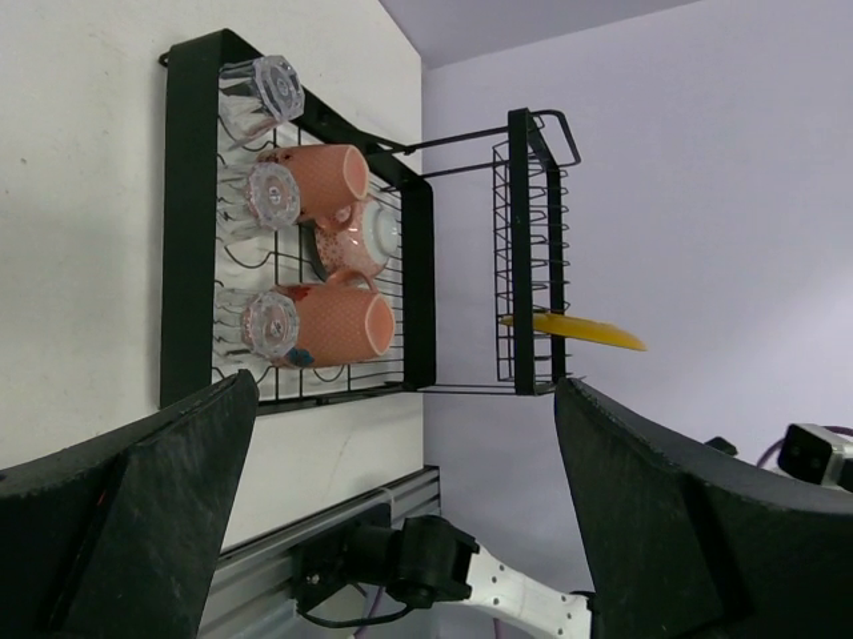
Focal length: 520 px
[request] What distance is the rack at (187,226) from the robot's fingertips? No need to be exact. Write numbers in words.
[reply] twenty-eight centimetres
